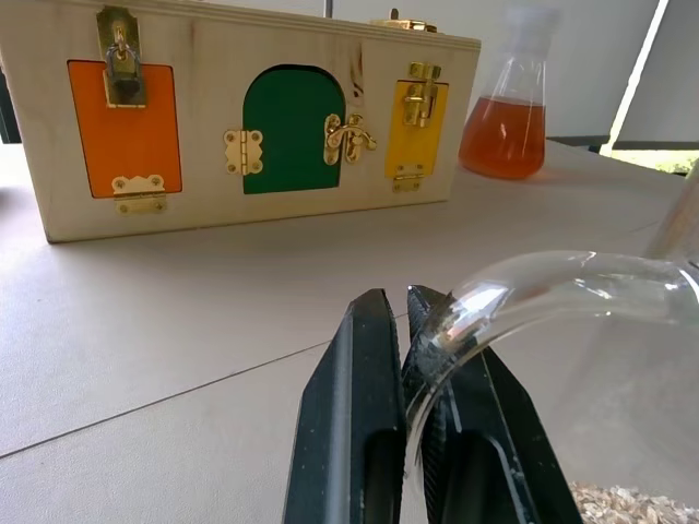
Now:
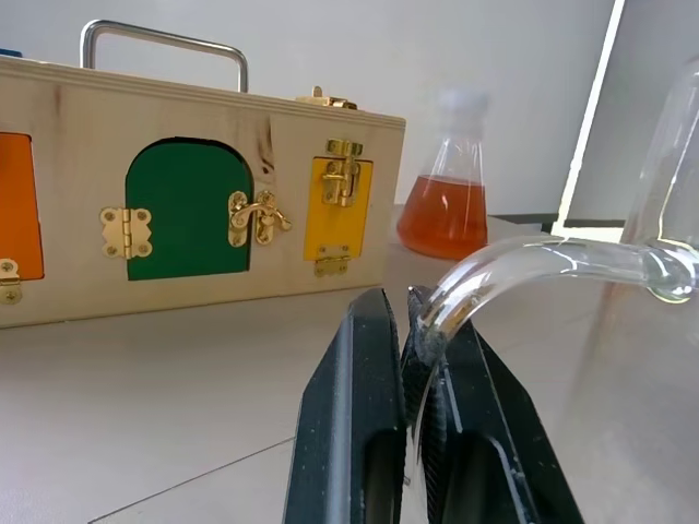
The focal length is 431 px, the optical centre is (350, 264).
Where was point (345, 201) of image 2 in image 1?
[424, 122]
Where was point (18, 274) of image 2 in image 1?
[163, 188]
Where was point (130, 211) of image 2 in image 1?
[246, 132]
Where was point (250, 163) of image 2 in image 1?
[343, 87]
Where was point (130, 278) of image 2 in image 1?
[245, 192]
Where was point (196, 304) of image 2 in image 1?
[295, 215]
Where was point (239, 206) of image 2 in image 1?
[333, 128]
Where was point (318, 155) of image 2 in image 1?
[401, 78]
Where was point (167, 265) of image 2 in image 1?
[274, 181]
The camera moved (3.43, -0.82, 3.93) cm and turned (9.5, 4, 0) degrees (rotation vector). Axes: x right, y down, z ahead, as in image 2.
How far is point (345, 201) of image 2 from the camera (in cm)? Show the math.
In image 1: (424, 122)
Lens distortion: small
With the camera's turn undone = (424, 122) rotated by (-9.5, -4, 0) degrees = (391, 199)
Disparity in x = 391 - 345 = 46 px
Pixels from centre = 391 - 350 = 41 px
Depth = (focal length × move right - pixels from centre × move ahead) / disparity = (431 × 3.43 - 41 × 3.93) / 46 = (1478.33 - 161.13) / 46 = 1317.2 / 46 = 28.6 cm
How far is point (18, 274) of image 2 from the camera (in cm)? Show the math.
In image 1: (163, 188)
Lens distortion: small
With the camera's turn undone = (163, 188) rotated by (-9.5, -4, 0) degrees = (129, 259)
Disparity in x = 129 - 18 = 111 px
Pixels from centre = 129 - 350 = -221 px
Depth = (focal length × move right - pixels from centre × move ahead) / disparity = (431 × 3.43 - (-221) × 3.93) / 111 = (1478.33 - (-868.53)) / 111 = 2346.86 / 111 = 21.1 cm
